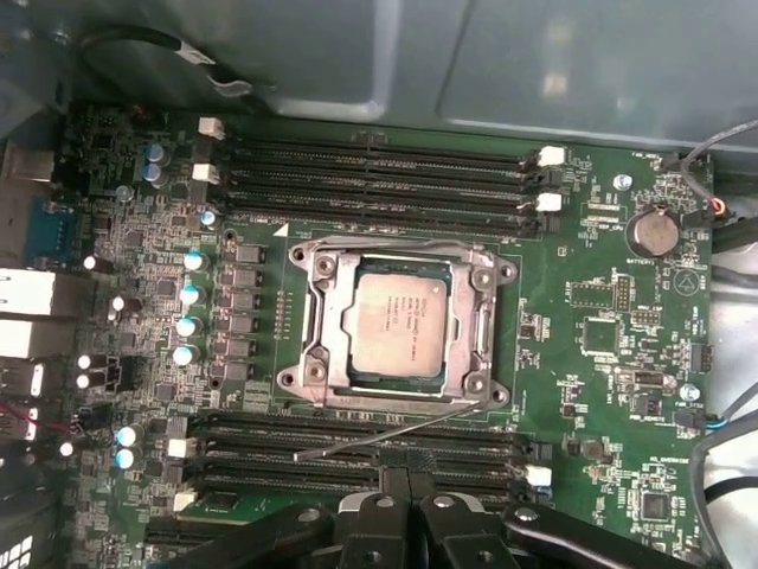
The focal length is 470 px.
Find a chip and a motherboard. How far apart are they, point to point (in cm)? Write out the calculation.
Chip: at (398, 334), depth ≈ 20.5 cm
Motherboard: at (314, 287), depth ≈ 20.9 cm
Offset in the image plane ≈ 4.3 cm
Depth offset = 20.9 - 20.5 = 0.4 cm
Total distance = sqrt(offset in the image plane^2 + depth offset^2) = sqrt(4.3^2 + 0.4^2) = 4.3 cm
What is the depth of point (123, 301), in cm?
20.0
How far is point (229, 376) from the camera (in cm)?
20.4
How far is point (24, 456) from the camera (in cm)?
19.5
